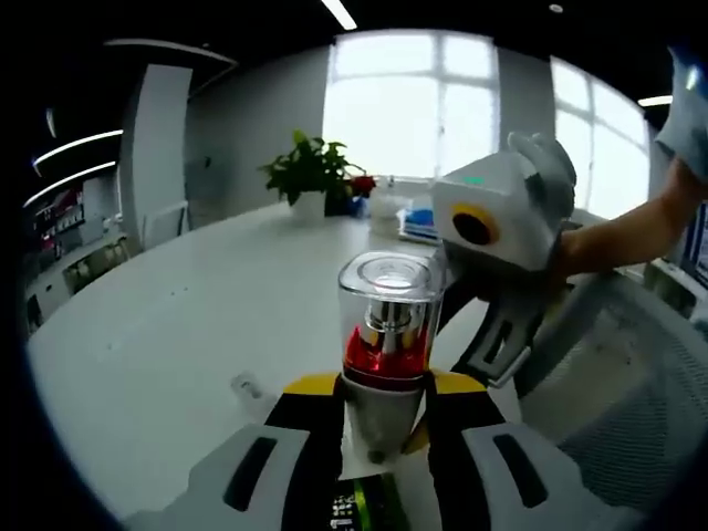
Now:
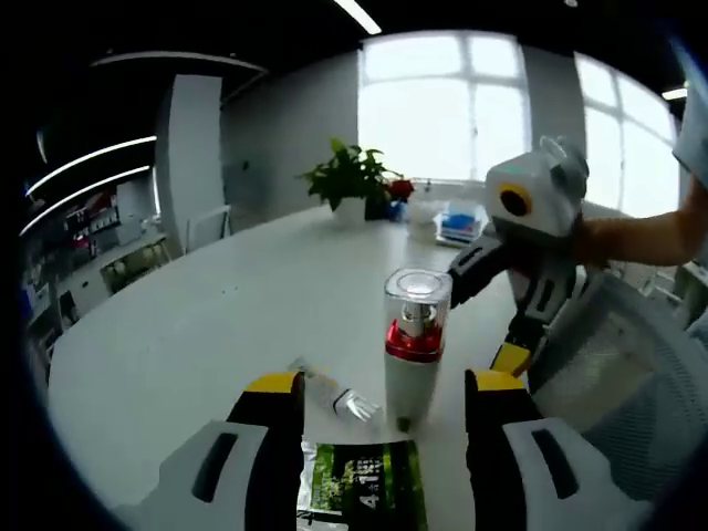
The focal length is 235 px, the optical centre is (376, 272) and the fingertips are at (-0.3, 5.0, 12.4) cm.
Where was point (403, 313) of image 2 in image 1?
[368, 319]
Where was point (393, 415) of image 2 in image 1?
[363, 446]
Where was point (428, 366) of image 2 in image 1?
[409, 395]
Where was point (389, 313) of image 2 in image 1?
[348, 318]
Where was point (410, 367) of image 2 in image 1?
[383, 397]
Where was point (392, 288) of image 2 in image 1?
[350, 280]
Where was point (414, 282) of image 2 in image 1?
[385, 271]
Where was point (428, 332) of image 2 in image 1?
[407, 348]
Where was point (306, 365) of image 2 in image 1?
[254, 380]
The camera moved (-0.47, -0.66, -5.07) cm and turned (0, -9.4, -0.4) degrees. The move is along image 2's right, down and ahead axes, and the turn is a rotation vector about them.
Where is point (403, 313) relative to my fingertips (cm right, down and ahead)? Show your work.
In image 1: (368, 319)
Lens distortion: small
Corrected for the turn = (368, 319) rotated by (0, 9.4, 0.4) degrees = (406, 319)
Parallax in y = 319 - 313 = 6 px, too small to triangulate
Estimated depth ≈ 13.2 cm
Right of the camera = (x - centre x) · depth / focal length = (403 - 376) · 13.2 / 235 = 1.5 cm
Down from the camera = (y - centre y) · depth / focal length = (313 - 272) · 13.2 / 235 = 2.3 cm
Offset = (right, down, depth) - fingertips = (1.5, 2.3, 13.2) - (-0.3, 5.0, 12.4) = (1.8, -2.7, 0.8) cm
Is that point where the fingertips would close? no
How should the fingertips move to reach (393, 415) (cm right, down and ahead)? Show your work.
In image 1: (363, 446)
Lens distortion: too large to triangulate
Estimated depth ≈ 17.4 cm
Right of the camera ≈ 1.4 cm
Down from the camera ≈ 12.3 cm
Offset = (right, down, depth) - fingertips = (1.4, 12.3, 17.4) - (-0.3, 5.0, 12.4) = (1.7, 7.3, 5.0) cm
Is that point where the fingertips would close? no
